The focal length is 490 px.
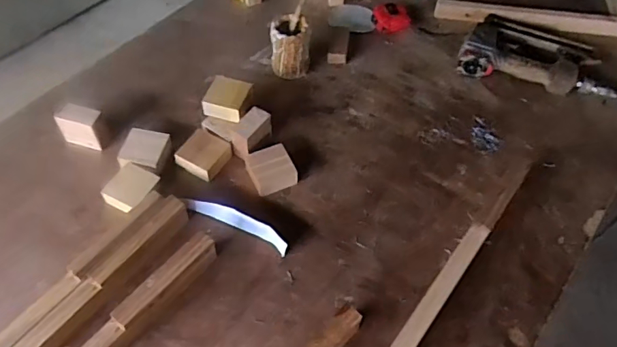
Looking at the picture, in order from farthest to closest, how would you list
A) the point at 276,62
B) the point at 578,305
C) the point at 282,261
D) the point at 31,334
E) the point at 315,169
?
the point at 578,305 > the point at 276,62 > the point at 315,169 > the point at 282,261 > the point at 31,334

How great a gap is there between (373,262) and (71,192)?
0.45 metres

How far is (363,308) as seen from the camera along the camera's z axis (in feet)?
2.05

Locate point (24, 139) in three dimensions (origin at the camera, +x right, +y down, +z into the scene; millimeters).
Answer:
(-436, -52, 747)

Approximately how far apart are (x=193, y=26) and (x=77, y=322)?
519mm

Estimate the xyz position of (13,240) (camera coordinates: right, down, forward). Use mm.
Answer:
(-400, 91, 660)

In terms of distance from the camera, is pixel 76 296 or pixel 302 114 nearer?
pixel 76 296

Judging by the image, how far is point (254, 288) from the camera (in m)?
0.64

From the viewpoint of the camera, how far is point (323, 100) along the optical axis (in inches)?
32.59

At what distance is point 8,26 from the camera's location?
1687 mm

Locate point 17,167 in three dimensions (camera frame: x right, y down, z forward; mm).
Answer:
(-432, -9, 724)

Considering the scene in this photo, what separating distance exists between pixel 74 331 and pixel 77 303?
34 mm

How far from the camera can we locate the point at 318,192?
28.48 inches

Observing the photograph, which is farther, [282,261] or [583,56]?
[583,56]

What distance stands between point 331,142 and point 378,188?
109mm

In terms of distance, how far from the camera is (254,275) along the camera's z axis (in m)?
0.66

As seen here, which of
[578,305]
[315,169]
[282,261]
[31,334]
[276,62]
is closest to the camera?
[31,334]

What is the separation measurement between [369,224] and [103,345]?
0.37 meters

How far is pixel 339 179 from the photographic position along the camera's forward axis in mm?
730

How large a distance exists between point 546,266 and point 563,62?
0.36m

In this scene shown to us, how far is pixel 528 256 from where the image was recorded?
0.66 meters

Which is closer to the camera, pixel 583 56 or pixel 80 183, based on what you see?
pixel 80 183

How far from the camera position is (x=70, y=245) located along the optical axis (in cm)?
66.3
